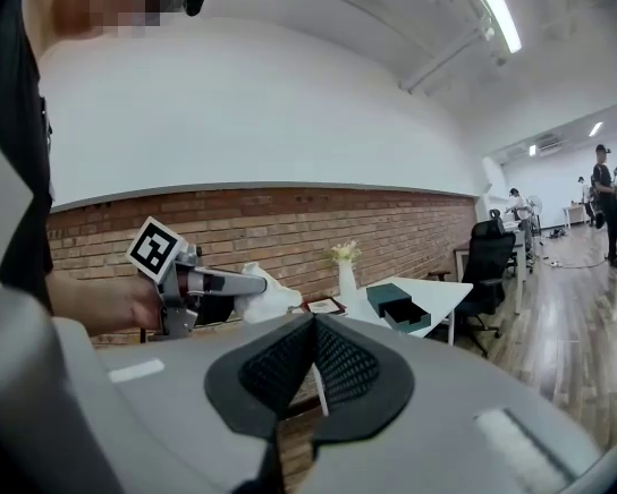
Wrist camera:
**Locate any box with one point.**
(398, 308)

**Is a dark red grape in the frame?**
No.

**What distance is there between pixel (383, 212) and pixel (284, 281)?**
roughly 906 mm

